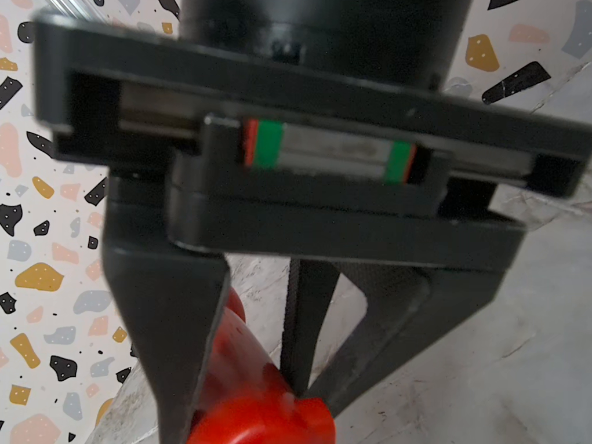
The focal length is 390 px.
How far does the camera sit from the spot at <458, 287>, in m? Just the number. 0.084
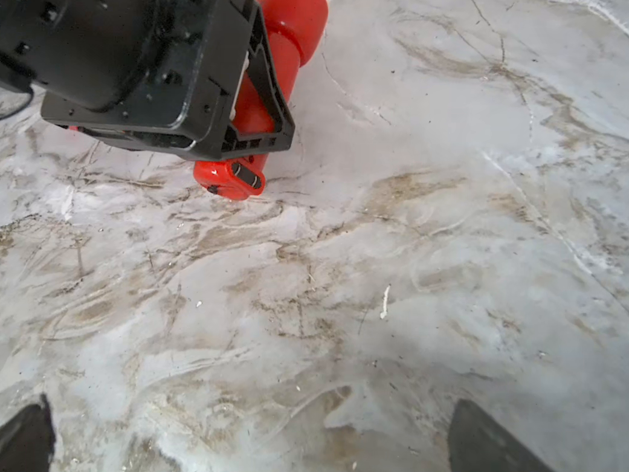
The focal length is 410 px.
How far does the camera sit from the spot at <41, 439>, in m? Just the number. 0.087
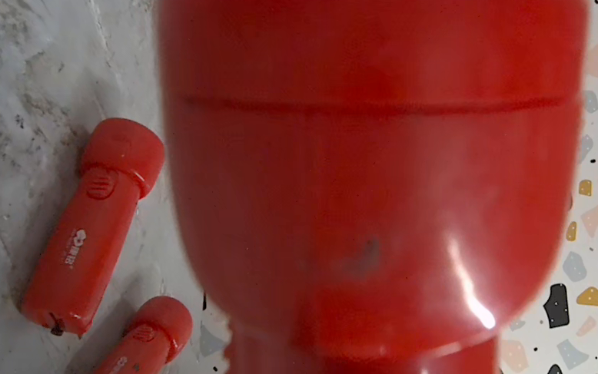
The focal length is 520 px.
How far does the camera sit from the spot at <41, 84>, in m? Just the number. 0.298
